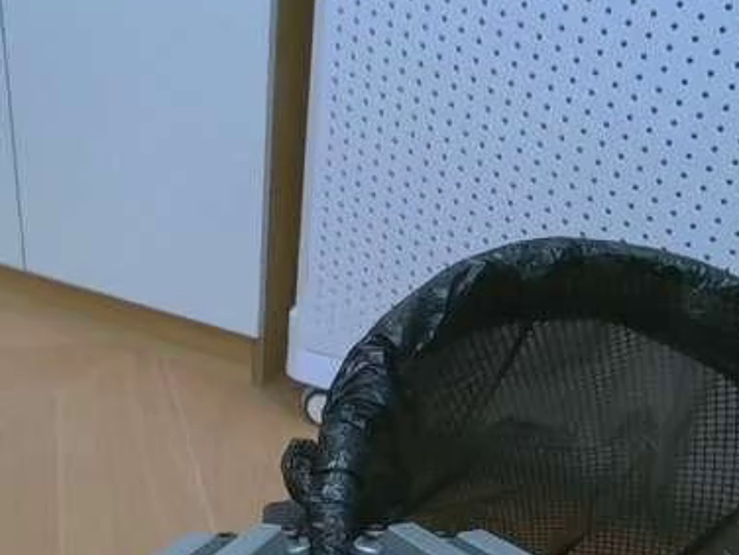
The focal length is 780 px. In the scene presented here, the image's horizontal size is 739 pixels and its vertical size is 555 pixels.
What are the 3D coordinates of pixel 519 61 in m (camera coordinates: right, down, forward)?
(0.126, -0.182, 0.694)

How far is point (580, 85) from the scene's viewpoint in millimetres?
679

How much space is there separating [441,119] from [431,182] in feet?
0.193

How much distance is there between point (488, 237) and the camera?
0.747 m

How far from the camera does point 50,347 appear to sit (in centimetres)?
101.4

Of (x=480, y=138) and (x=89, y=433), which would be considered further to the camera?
(x=89, y=433)

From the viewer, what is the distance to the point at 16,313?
1.093 meters

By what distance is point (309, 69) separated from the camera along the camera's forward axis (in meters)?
0.853

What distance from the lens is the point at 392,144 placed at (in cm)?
76.1

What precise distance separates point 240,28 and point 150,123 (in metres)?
0.166

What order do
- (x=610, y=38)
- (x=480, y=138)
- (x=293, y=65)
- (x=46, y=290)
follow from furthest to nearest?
(x=46, y=290)
(x=293, y=65)
(x=480, y=138)
(x=610, y=38)

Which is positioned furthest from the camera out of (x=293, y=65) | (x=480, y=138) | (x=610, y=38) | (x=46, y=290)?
(x=46, y=290)

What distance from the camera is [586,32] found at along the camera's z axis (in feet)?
2.186

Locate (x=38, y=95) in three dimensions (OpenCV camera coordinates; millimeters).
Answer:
(-417, -230, 957)

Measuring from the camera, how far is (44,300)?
3.733 ft

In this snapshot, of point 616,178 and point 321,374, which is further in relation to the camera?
point 321,374

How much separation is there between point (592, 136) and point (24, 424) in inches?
25.98

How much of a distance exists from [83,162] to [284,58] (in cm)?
31.2

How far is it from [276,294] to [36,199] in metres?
0.375

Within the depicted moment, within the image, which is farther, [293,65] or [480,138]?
[293,65]

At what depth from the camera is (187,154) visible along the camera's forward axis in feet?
2.922

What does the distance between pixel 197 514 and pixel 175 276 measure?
33.2cm

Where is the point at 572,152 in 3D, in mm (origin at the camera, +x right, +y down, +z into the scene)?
(172, -105, 696)
